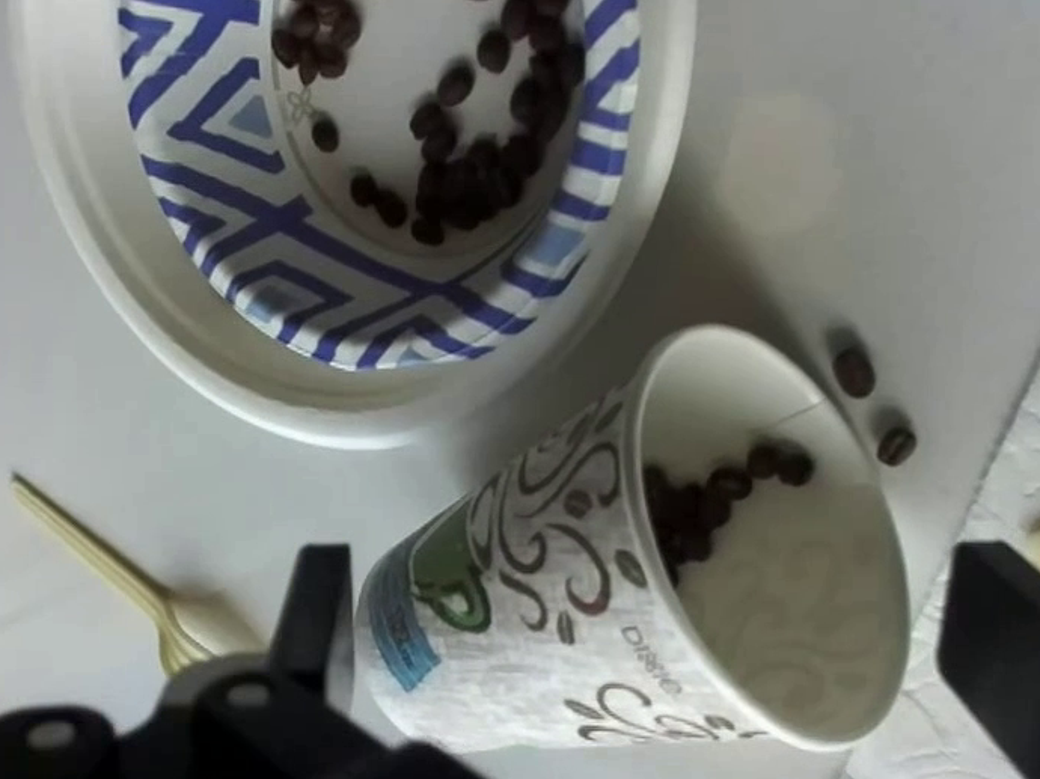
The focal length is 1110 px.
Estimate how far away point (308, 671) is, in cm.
12.5
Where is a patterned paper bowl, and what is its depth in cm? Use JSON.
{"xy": [374, 300], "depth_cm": 29.4}
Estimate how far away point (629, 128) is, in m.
0.231
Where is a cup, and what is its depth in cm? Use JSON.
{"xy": [535, 639], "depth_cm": 23.3}
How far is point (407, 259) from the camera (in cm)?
30.4
